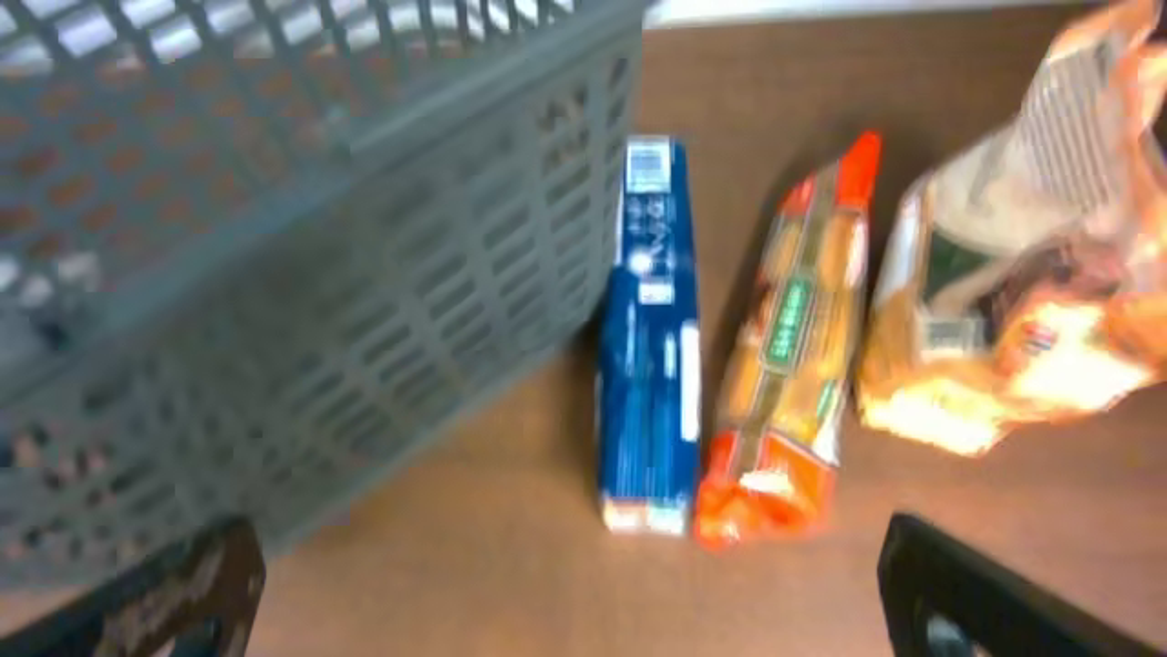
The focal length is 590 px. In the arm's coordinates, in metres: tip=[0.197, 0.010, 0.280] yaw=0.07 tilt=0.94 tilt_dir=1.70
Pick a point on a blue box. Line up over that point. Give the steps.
Blue box: pixel (651, 329)
Going straight down, the gripper lands at: (621, 627)
Gap right in the picture: about 0.026 m
Gap up in the picture: about 0.165 m
Picture right, in the arm's axes = (cos(yaw), sin(yaw)) = (cos(0.07), sin(0.07)) = (0.998, 0.070)
Picture up, in the arm's axes = (-sin(yaw), cos(yaw)) = (-0.070, 0.998)
Move = gap right * picture right + gap up * picture up = 0.026 * (0.998, 0.070) + 0.165 * (-0.070, 0.998) = (0.014, 0.166) m
Goal = tip + move = (0.197, 0.010) + (0.014, 0.166) = (0.211, 0.176) m
Distance to move = sqrt(0.014^2 + 0.166^2) = 0.167 m
Lined up before moving (within 0.02 m)? 0.167 >= 0.02, so no
